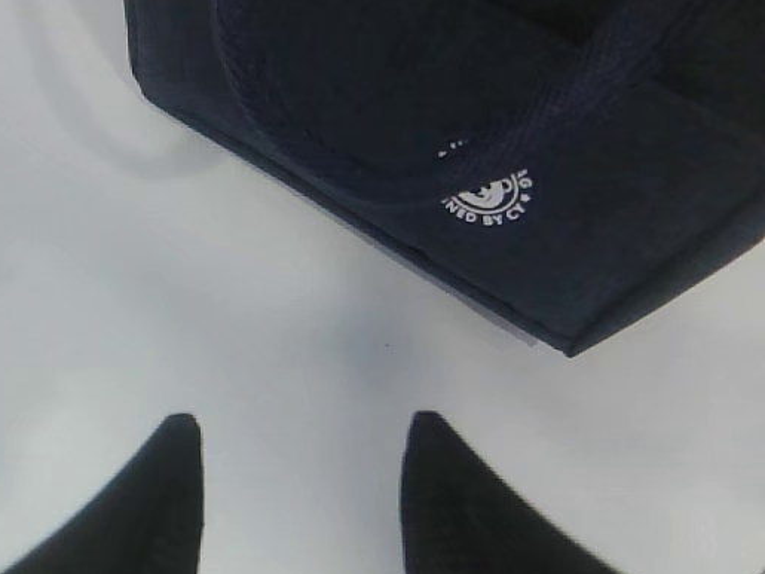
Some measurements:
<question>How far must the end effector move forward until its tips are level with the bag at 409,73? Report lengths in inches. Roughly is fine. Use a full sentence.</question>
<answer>Along where the gripper points, the separation between its tips and the bag at 409,73 is 5 in.</answer>
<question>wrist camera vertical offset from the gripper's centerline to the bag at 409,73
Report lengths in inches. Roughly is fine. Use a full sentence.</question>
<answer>To bring the jaws onto the bag at 409,73 vertically in the wrist view, the gripper should travel 2 in up.</answer>
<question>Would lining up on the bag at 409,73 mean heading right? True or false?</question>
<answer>true</answer>
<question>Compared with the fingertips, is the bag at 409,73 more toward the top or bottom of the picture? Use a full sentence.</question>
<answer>The bag at 409,73 is closer to the top edge than the fingertips.</answer>
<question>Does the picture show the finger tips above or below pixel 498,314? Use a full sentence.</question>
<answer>The finger tips appear below pixel 498,314 in the picture.</answer>
